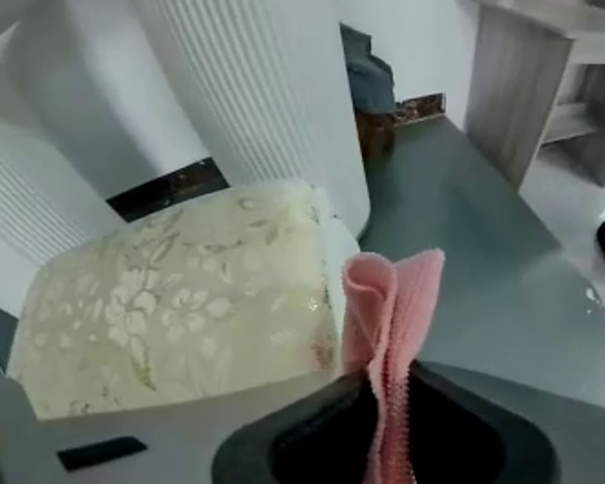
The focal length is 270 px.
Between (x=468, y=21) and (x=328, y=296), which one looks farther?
(x=468, y=21)

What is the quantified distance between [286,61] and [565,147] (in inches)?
55.58

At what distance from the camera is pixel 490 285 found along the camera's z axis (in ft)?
1.610

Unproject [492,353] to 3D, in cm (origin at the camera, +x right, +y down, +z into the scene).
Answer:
(34.4, 22.4, 42.0)

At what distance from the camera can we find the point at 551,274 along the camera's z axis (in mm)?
444

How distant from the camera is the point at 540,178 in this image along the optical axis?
34.83 inches

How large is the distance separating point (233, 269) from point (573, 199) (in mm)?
1315

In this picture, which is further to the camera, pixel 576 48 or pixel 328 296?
pixel 576 48

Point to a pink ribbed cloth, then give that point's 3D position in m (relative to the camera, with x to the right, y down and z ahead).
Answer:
(393, 336), at (0.030, 0.034, 0.090)

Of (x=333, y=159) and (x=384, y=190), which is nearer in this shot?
(x=333, y=159)

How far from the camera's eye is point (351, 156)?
19.44 inches

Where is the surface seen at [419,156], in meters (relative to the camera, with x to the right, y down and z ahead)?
(0.358, -0.273, 0.783)

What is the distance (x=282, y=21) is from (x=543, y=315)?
2.222 feet

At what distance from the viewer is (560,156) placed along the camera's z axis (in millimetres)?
899

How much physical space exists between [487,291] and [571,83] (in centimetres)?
105.9

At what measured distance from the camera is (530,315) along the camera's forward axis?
0.423 meters

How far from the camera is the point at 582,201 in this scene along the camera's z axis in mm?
759

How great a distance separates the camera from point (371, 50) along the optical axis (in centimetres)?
70.4
